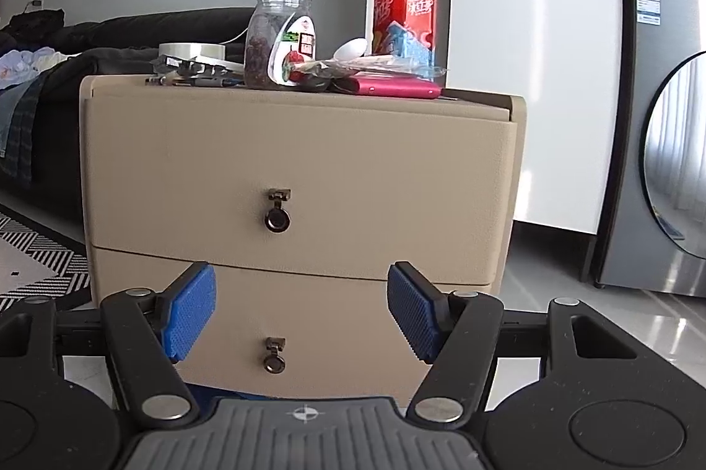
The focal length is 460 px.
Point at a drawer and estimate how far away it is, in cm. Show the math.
Location: (181, 166)
Edges: (291, 271), (301, 93)
Size in pixels = √((301 − 291)² + (271 − 93)²) = 178 px
Physical size ≈ 16.5 cm
Depth = focal length × physical size ÷ size in pixels = 460 × 16.5 ÷ 178 = 42.6 cm
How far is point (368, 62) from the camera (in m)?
0.482
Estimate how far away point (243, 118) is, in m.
0.410
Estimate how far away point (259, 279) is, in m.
0.435
